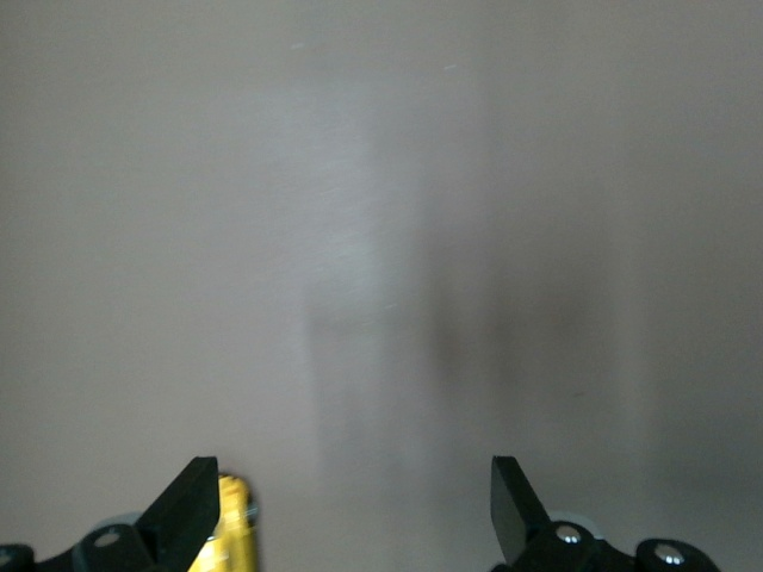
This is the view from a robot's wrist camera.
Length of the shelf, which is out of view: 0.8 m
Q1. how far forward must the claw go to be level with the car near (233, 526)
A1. ~0.11 m

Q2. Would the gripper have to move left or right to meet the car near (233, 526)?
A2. left

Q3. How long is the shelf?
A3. 0.8 m

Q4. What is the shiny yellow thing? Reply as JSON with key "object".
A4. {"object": "toy car"}

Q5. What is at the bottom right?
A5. a black gripper finger

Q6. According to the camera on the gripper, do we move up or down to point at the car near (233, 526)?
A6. down

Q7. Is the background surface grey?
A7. Yes, it's grey.

